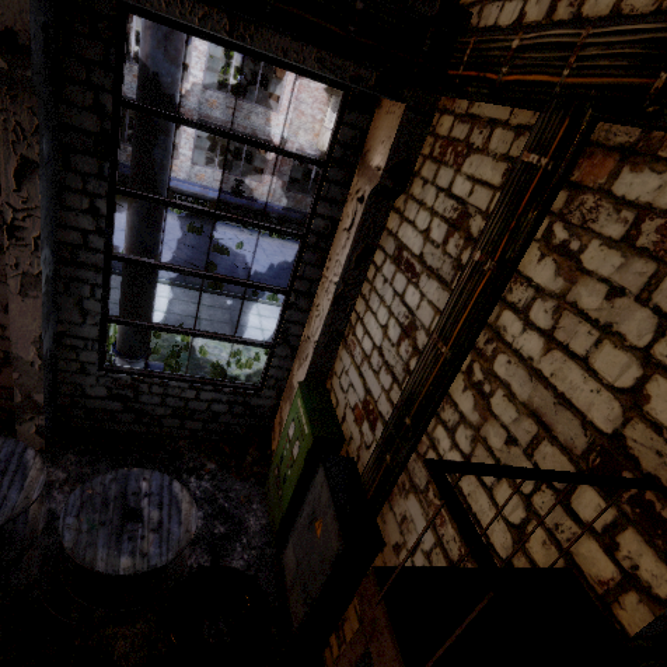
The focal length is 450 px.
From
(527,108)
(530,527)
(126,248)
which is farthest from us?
(126,248)

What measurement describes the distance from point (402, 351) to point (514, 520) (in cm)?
244

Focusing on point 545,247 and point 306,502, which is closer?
point 545,247

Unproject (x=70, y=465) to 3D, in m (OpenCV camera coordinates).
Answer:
(-4.40, 2.22, 7.07)

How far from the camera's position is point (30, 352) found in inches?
243

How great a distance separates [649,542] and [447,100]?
492cm

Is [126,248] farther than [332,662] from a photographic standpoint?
Yes

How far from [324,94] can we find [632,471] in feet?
82.5

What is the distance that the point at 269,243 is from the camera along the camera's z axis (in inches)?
909

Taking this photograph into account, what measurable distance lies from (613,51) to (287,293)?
16.9ft

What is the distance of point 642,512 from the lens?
2531mm

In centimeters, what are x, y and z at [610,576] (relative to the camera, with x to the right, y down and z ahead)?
(162, 144, 260)

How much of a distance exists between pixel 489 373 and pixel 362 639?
7.76ft

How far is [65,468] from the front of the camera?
6984mm

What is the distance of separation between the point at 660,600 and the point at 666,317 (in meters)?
1.54

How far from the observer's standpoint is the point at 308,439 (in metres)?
6.28

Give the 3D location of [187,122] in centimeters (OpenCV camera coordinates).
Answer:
(-193, -272, 607)

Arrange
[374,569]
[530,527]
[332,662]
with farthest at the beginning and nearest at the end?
[332,662] → [530,527] → [374,569]

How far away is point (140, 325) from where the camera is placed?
7243 mm

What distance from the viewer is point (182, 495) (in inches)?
224

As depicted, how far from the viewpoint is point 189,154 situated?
23.8 metres

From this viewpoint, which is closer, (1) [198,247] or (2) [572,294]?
(2) [572,294]

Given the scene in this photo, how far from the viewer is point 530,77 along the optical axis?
13.5ft
